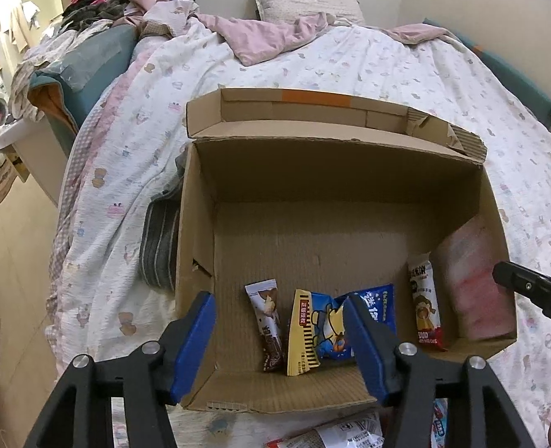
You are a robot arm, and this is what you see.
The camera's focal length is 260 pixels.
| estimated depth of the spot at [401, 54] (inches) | 28.4 |
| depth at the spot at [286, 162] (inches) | 8.1 |
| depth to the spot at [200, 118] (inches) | 8.3 |
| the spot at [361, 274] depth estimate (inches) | 9.7 |
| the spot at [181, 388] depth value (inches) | 2.5 |
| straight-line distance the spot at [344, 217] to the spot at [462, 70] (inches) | 36.5 |
